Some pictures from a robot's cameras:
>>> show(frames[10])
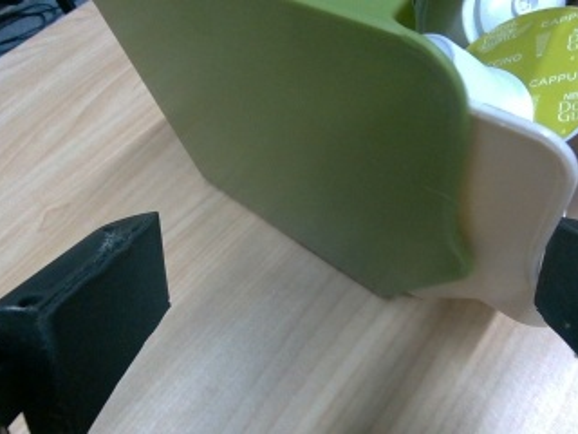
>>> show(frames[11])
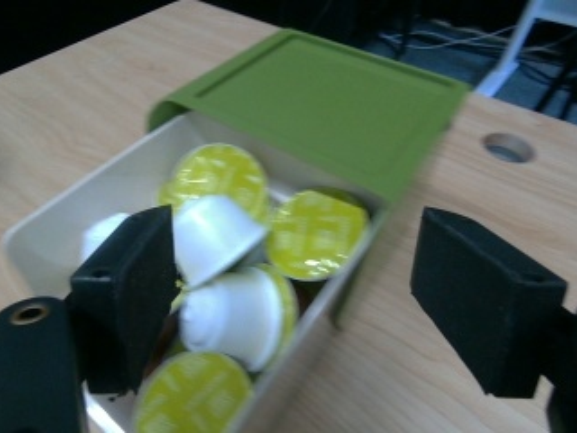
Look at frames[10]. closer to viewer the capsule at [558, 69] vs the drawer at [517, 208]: drawer
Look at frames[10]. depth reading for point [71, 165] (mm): 256
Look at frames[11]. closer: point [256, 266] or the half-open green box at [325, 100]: point [256, 266]
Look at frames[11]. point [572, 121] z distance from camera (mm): 1454
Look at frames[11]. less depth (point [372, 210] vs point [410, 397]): point [372, 210]
